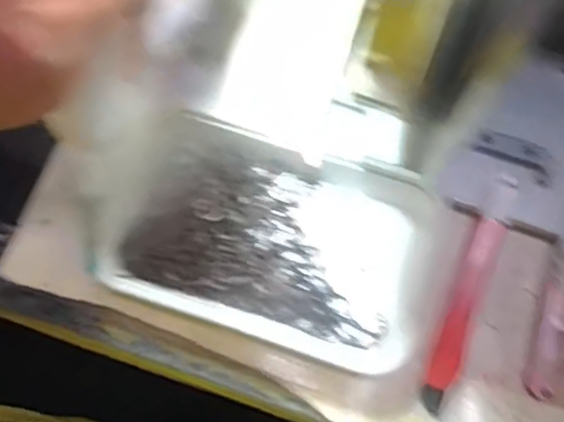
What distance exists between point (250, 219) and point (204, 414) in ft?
0.716

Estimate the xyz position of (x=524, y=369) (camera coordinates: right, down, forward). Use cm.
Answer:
(12.8, 8.4, 33.3)

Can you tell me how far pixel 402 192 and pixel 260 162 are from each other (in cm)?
8.1

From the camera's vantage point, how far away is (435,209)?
34.0 cm

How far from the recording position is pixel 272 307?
339mm

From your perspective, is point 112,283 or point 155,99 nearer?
point 112,283

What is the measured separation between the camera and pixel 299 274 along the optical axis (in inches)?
13.59

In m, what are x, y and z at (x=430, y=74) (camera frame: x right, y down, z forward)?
(0.048, -0.044, 0.204)

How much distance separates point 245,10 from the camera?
346 mm

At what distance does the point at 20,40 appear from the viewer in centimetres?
19.8

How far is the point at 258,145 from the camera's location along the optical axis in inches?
14.16

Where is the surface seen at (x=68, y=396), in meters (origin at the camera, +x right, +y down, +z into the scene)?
(-0.162, 0.141, 0.488)

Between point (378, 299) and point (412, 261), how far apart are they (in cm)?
2.7

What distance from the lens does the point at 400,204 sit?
347mm

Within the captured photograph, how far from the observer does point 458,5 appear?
18.3 centimetres

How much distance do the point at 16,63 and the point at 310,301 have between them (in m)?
0.196

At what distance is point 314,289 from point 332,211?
0.148 feet

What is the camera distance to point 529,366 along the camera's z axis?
33.3 cm

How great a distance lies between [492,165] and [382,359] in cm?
11.9

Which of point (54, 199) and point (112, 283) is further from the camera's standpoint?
point (54, 199)
